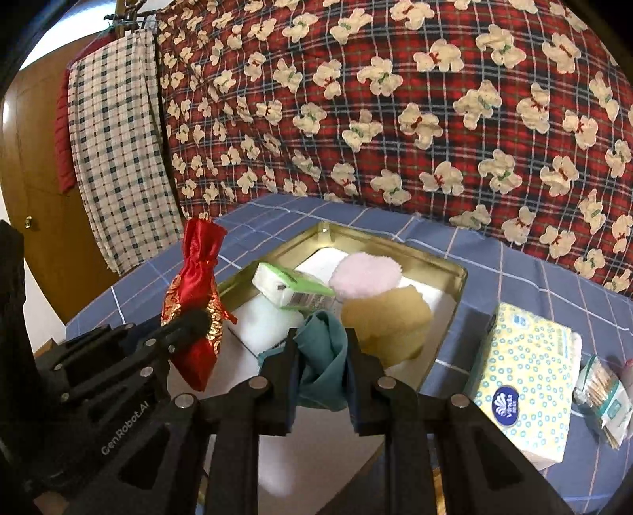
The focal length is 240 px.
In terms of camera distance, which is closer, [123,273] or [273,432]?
[273,432]

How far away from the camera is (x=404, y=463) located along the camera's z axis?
43mm

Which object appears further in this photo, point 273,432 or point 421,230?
point 421,230

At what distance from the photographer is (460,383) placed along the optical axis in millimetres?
171

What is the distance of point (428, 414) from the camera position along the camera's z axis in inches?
2.54

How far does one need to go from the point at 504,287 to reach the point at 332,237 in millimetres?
247

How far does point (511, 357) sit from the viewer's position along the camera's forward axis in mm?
126

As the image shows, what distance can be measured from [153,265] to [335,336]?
0.406 m

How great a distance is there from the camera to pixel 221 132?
59.2cm

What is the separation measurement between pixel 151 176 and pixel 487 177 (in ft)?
3.261

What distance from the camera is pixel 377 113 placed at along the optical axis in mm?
325

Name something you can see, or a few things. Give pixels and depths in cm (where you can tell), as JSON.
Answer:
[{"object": "green-and-white pack", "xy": [290, 287], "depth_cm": 19.9}, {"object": "blue checked counter", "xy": [533, 277]}, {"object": "tan sponge", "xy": [385, 317], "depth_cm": 16.5}, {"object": "teal cloth", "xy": [323, 349], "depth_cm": 9.7}, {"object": "gold tin", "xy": [454, 277], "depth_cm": 22.5}, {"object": "pink puff", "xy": [365, 273], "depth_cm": 24.3}]

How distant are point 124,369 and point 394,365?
0.622 feet

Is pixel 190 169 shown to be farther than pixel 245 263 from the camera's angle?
Yes

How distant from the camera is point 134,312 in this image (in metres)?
0.272

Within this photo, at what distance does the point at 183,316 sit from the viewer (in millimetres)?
131

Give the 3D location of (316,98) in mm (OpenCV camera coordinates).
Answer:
(-6, -317, 359)

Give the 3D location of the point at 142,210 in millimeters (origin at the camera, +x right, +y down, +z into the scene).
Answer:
(-679, -241, 731)
